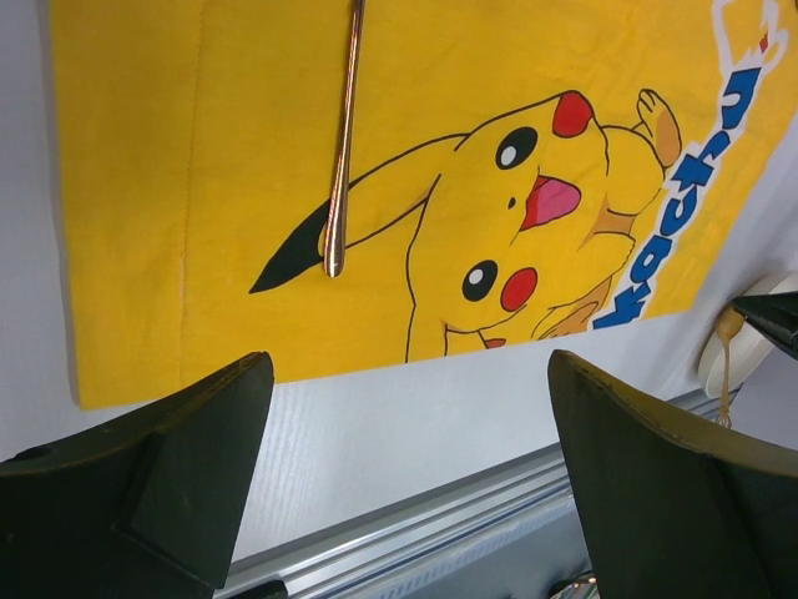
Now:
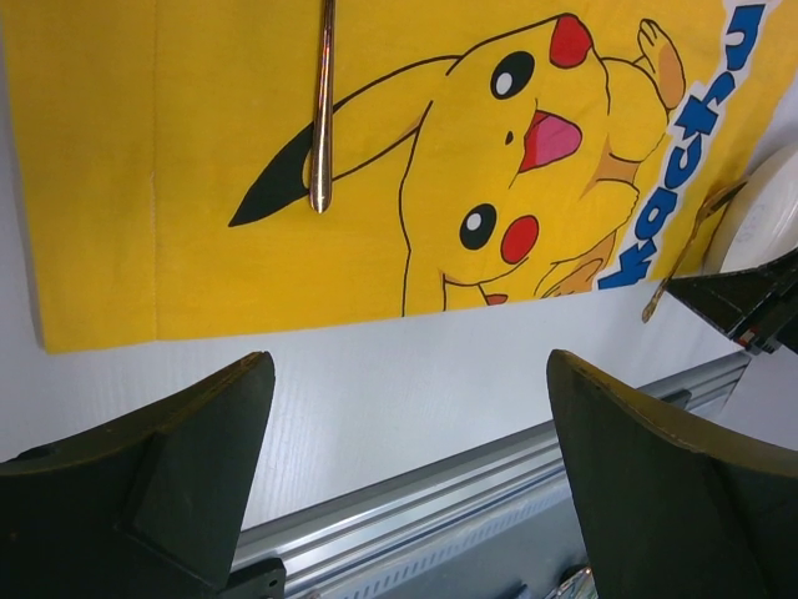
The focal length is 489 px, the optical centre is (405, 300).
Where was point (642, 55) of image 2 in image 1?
[641, 121]
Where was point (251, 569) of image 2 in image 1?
[254, 592]
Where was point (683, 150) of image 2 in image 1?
[679, 201]
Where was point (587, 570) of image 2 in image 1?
[576, 585]
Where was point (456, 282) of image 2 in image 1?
[458, 330]
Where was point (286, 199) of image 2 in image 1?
[302, 266]
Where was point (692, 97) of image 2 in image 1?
[688, 155]
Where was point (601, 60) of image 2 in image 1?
[601, 128]
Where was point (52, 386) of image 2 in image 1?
hidden
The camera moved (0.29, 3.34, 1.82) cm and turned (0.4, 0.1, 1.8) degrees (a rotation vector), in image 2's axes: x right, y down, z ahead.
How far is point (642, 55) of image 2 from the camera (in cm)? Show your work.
In image 1: (641, 121)
Lens distortion: small
Without the rotation = (641, 121) rotated by (-0.4, -0.1, -1.8) degrees = (634, 118)
Disparity in y = 118 - 55 = 63 px
Pixels from centre = 118 - 300 = -182 px
Depth = (focal length · move down - pixels from centre · move ahead) / disparity = (489 · 3.34 - (-182) · 1.82) / 63 = (1633.26 - (-331.24)) / 63 = 1964.5 / 63 = 31.2 cm
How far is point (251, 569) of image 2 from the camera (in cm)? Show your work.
In image 1: (254, 592)
Lens distortion: small
Without the rotation = (254, 592) rotated by (-0.4, -0.1, -1.8) degrees = (262, 601)
Disparity in y = 601 - 569 = 32 px
Pixels from centre = 601 - 300 = 301 px
Depth = (focal length · move down - pixels from centre · move ahead) / disparity = (489 · 3.34 - 301 · 1.82) / 32 = (1633.26 - 547.82) / 32 = 1085.44 / 32 = 33.9 cm
